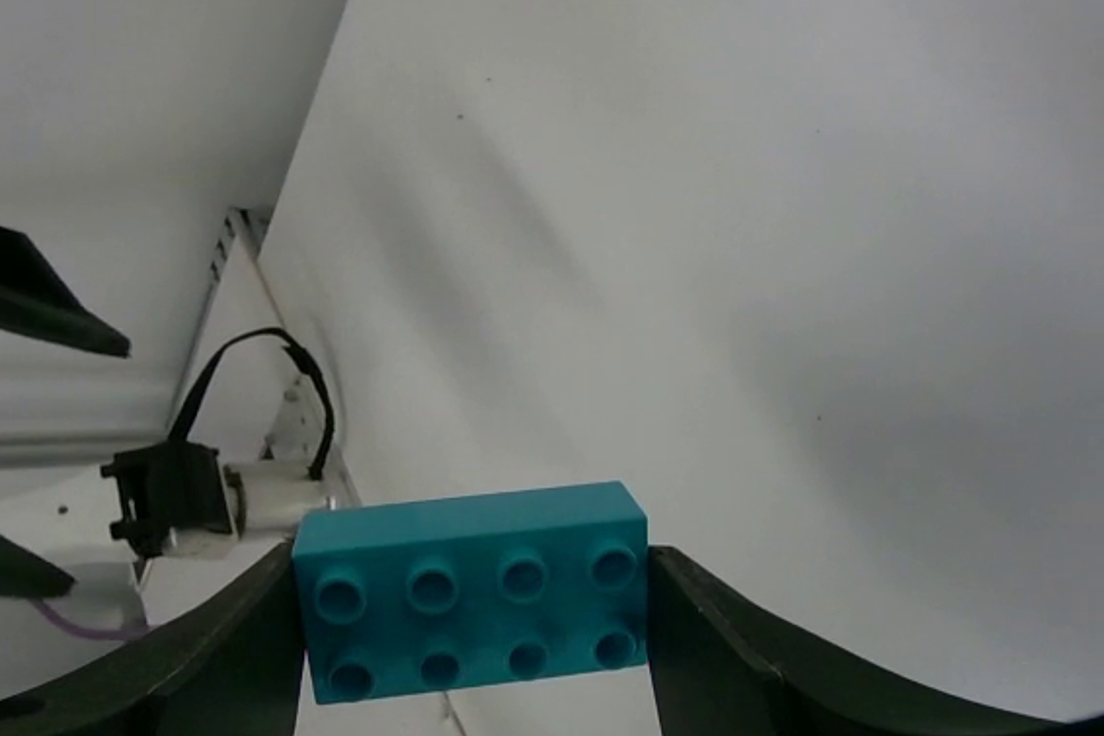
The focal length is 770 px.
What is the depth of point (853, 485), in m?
0.31
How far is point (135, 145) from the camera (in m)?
0.71
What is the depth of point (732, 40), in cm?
34.1
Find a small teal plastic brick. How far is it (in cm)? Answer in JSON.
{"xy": [469, 592], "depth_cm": 13.6}
